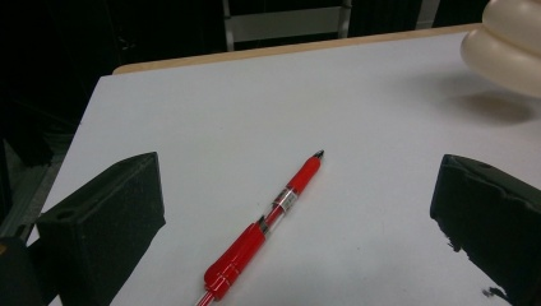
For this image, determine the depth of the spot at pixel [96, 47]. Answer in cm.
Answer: 115 cm
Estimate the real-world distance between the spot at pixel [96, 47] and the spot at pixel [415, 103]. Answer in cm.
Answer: 128 cm
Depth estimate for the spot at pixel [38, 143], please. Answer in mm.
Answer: 1195 mm
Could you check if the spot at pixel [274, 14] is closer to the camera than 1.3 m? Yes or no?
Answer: No
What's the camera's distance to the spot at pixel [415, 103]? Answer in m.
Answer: 0.31 m
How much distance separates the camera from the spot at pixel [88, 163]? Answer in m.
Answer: 0.24 m
